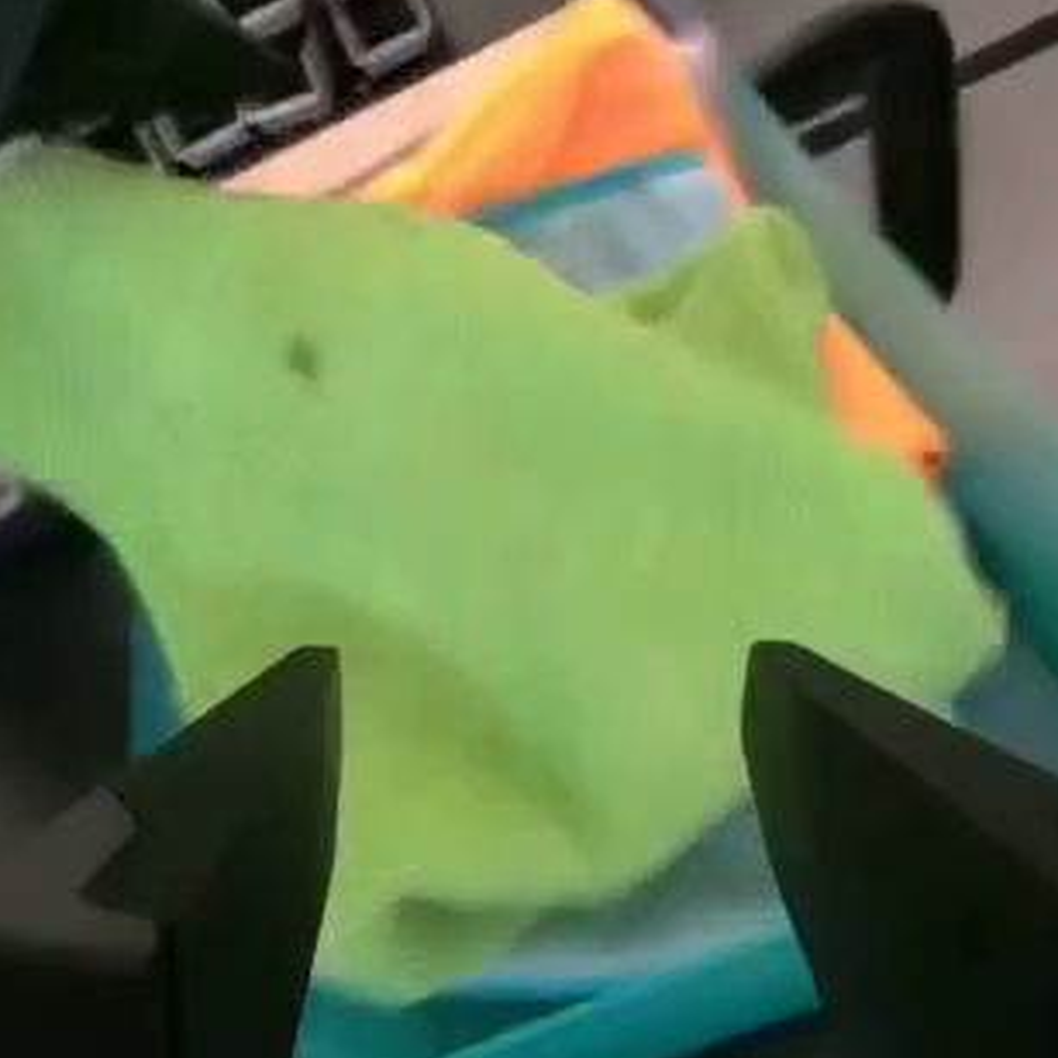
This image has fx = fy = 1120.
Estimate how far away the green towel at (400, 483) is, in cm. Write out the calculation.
True size ≈ 17.0 cm
Opposite edges: (170, 651), (772, 214)
Apparent size = √((772 - 170)² + (651 - 214)²) = 744 px
Depth = focal length · true size / apparent size = 1120 · 17.0 / 744 = 25.6 cm
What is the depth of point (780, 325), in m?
0.25
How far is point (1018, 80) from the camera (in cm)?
161.6
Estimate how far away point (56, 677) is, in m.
0.37
